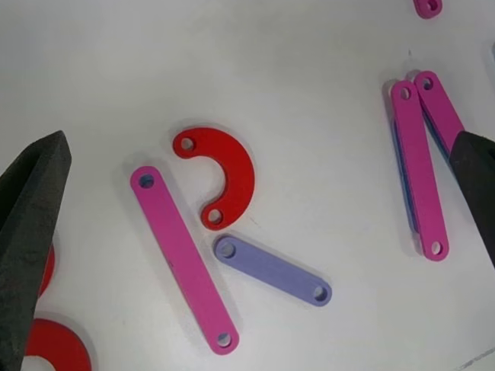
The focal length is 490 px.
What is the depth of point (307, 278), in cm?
33.3
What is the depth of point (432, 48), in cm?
36.7
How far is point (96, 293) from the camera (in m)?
0.31
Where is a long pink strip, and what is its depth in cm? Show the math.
Position in the image: (408, 116)
Edge pixels: (400, 81), (436, 261)
Span in pixels = √((436 − 400)² + (261 − 81)²) = 184 px
Real span ≈ 13.0 cm
Depth = focal length × real span / span in pixels = 490 × 13.0 / 184 = 34.6 cm
